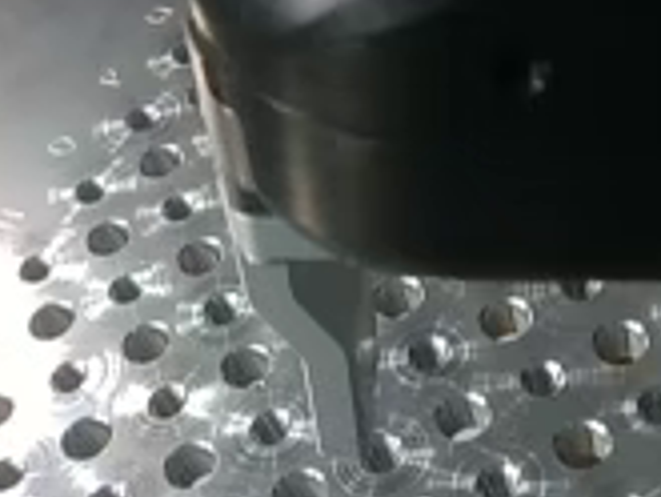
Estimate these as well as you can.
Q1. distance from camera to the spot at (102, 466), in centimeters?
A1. 21 cm.

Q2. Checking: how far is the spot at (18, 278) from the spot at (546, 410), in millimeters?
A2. 107 mm.

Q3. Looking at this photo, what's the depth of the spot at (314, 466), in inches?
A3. 8 in.

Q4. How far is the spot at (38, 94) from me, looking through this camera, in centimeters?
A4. 27 cm.

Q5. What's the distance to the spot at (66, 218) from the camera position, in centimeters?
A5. 25 cm.

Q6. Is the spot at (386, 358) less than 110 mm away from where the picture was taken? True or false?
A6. False.

